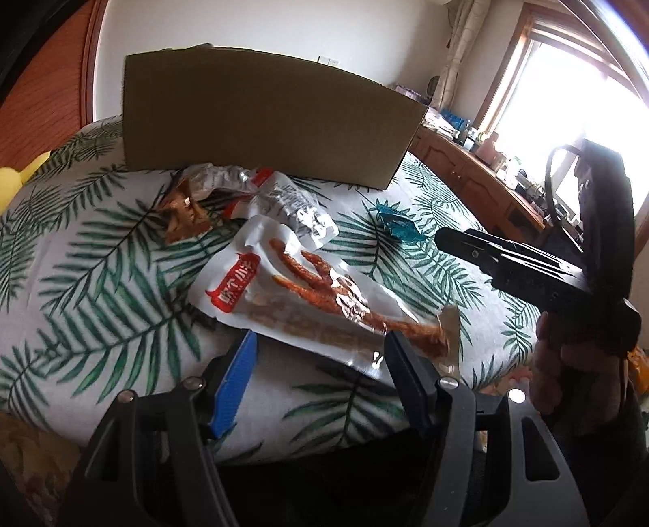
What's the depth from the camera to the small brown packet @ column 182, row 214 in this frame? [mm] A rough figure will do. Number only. 139
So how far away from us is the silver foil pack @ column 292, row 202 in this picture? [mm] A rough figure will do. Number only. 179
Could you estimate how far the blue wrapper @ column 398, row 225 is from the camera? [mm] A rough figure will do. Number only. 213
